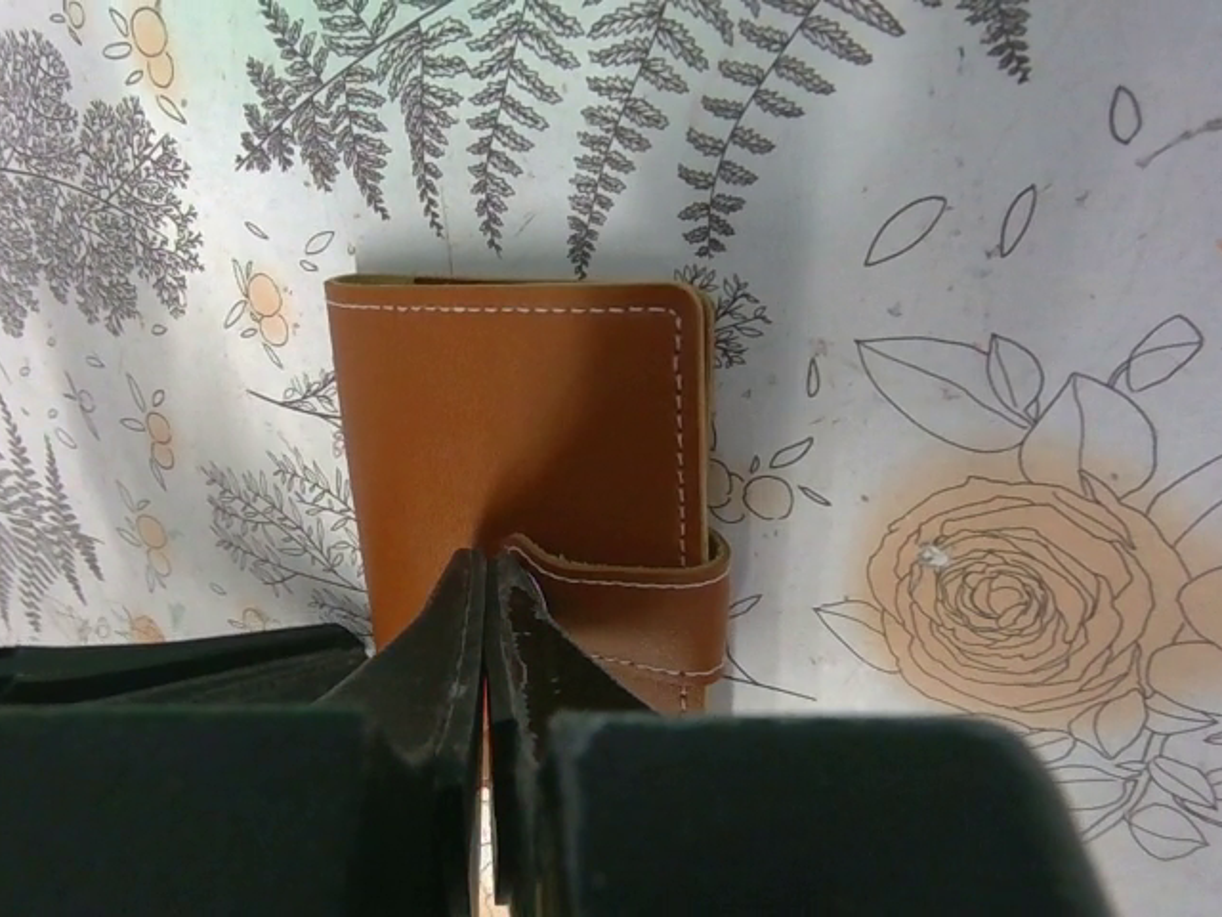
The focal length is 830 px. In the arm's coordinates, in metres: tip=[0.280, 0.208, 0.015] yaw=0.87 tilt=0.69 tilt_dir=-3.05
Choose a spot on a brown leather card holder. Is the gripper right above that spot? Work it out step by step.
Brown leather card holder: pixel (524, 386)
Going straight down, the gripper lands at: (541, 525)
Error right in the picture: about 0.006 m, after correcting for the viewing angle (in raw pixels, the point is left of the landing spot)
Error up in the picture: about 0.035 m
Picture right, in the arm's axes = (cos(yaw), sin(yaw)) = (cos(0.87), sin(0.87)) = (0.645, 0.764)
Picture up, in the arm's axes = (-sin(yaw), cos(yaw)) = (-0.764, 0.645)
Move = error right * picture right + error up * picture up = 0.006 * (0.645, 0.764) + 0.035 * (-0.764, 0.645) = (-0.023, 0.027) m
Goal = tip + move = (0.280, 0.208) + (-0.023, 0.027) = (0.257, 0.235) m
Distance to move = sqrt((-0.023)^2 + 0.027^2) = 0.035 m
Lined up (within 0.02 m)? 0.035 >= 0.02, so no
